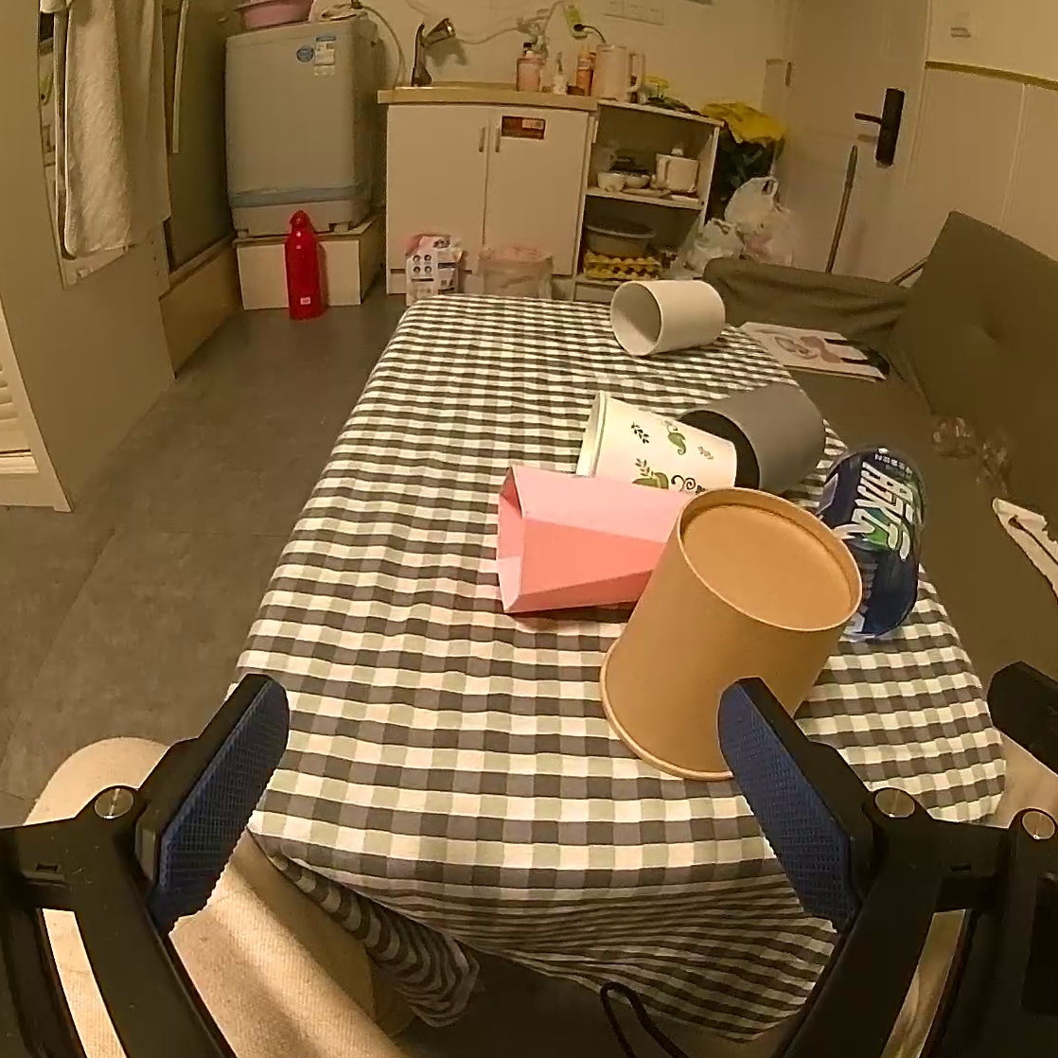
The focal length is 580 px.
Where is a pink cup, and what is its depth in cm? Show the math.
Location: (581, 550)
Edges: (579, 609), (598, 477)
Size in pixels = sqrt((598 - 579)^2 + (609 - 477)^2) = 133 px
True size: about 5.9 cm
Depth = focal length * true size / size in pixels = 580 * 5.9 / 133 = 25.7 cm
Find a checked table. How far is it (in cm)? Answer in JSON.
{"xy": [458, 727], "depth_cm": 22.5}
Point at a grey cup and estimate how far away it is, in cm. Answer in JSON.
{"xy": [770, 433], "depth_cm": 30.7}
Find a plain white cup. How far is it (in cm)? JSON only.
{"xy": [666, 315], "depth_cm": 48.6}
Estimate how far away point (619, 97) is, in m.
1.70
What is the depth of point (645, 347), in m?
0.53
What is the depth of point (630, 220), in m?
2.06
